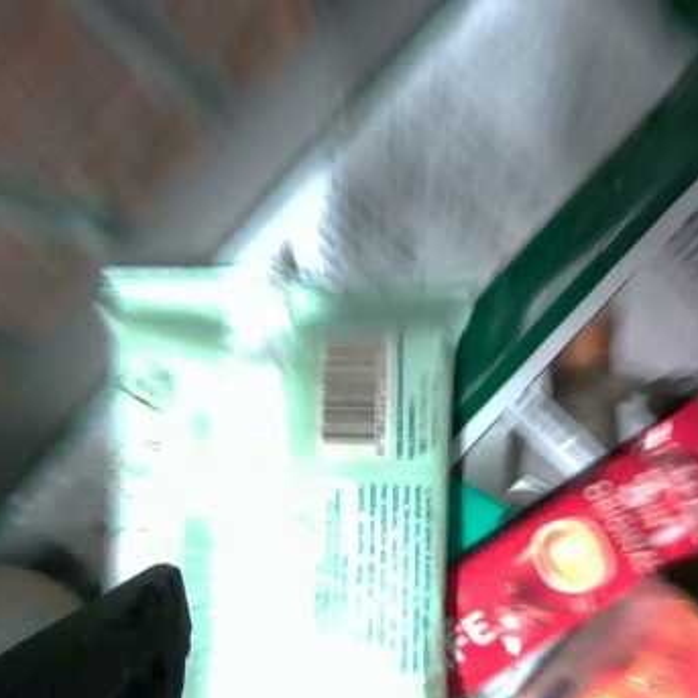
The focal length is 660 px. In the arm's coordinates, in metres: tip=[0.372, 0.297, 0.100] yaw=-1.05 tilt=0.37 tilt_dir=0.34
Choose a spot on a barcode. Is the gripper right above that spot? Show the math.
Barcode: pixel (353, 387)
Where the gripper would land: (427, 480)
Offset right in the picture ≈ -0.018 m
Offset up in the picture ≈ 0.022 m
Picture right, in the arm's axes = (cos(yaw), sin(yaw)) = (cos(-1.05), sin(-1.05)) = (0.498, -0.867)
Picture up, in the arm's axes = (-sin(yaw), cos(yaw)) = (0.867, 0.498)
Move = offset right × picture right + offset up × picture up = -0.018 × (0.498, -0.867) + 0.022 × (0.867, 0.498) = (0.010, 0.027) m
New position = tip + move = (0.372, 0.297) + (0.010, 0.027) = (0.382, 0.324) m
Length of the move = √(0.010² + 0.027²) = 0.029 m
Lined up (within 0.02 m)? 0.029 ≥ 0.02, so no
